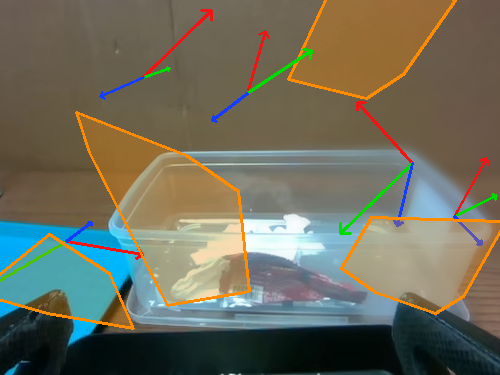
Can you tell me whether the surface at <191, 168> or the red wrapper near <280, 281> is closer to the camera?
the red wrapper near <280, 281>
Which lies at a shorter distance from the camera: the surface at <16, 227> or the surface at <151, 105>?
the surface at <16, 227>
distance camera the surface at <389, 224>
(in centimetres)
45.0 cm
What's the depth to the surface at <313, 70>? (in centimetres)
55.5 cm
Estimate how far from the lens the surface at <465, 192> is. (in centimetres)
55.6 cm
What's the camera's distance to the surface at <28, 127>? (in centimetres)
62.9 cm
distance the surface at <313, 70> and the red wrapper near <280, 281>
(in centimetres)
37.8 cm
